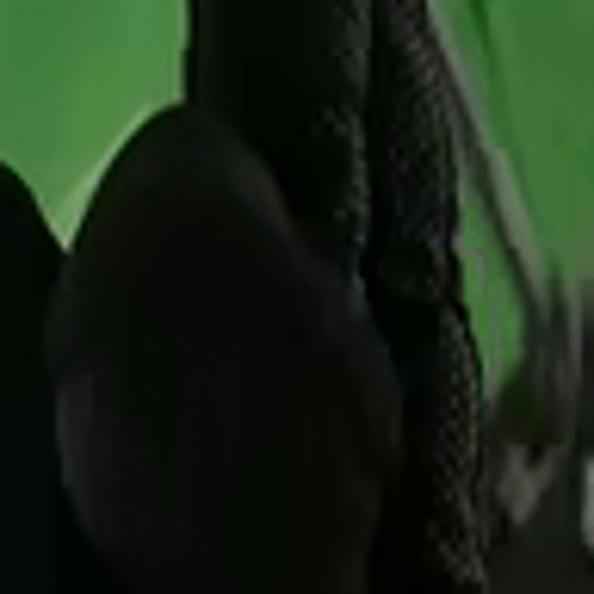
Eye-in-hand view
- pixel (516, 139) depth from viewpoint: 148 centimetres
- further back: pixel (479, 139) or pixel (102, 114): pixel (479, 139)
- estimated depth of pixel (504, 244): 148 centimetres
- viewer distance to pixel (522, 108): 149 centimetres
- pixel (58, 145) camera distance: 114 centimetres
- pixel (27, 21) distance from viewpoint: 110 centimetres
